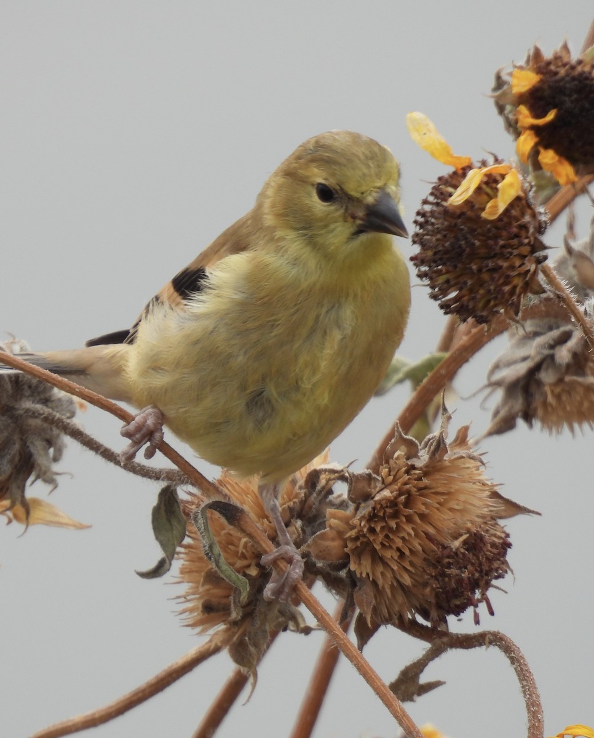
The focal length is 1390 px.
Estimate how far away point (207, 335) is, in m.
0.320
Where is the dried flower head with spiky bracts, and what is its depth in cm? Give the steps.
Pixel: (421, 532)
Edges: (366, 619), (475, 453)
Size in the image = sqrt((475 - 366)^2 + (619 - 453)^2) = 199 px
Actual size ≈ 4.0 cm
Distance from the camera = focal length * actual size / size in the image = 1390 * 4.0 / 199 = 27.9 cm
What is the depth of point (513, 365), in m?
0.317
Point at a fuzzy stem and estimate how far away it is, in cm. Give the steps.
Pixel: (100, 447)
Edges: (21, 406), (187, 483)
Size in the image = sqrt((187 - 21)^2 + (483 - 406)^2) = 183 px
Actual size ≈ 3.8 cm
Distance from the camera = focal length * actual size / size in the image = 1390 * 3.8 / 183 = 28.9 cm
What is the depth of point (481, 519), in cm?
28.4
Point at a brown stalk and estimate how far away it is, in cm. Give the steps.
Pixel: (455, 365)
Edges: (366, 465), (551, 299)
Size in the image = sqrt((551 - 366)^2 + (465 - 299)^2) = 249 px
Actual size ≈ 5.5 cm
Distance from the camera = focal length * actual size / size in the image = 1390 * 5.5 / 249 = 30.7 cm
